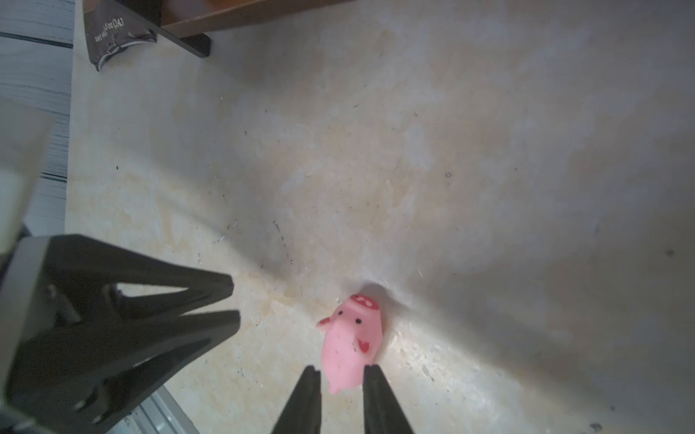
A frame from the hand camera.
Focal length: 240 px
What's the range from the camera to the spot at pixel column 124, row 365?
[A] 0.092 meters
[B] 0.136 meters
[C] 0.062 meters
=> [A] 0.092 meters
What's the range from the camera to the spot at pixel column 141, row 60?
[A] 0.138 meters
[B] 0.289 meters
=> [B] 0.289 meters
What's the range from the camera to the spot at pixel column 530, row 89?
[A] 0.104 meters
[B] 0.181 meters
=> [A] 0.104 meters
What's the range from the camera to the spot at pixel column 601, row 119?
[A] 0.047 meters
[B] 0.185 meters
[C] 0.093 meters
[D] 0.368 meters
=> [C] 0.093 meters
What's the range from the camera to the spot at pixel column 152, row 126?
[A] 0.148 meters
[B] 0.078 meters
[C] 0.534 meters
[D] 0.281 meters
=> [D] 0.281 meters
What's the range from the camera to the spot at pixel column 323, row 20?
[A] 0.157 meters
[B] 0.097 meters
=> [A] 0.157 meters
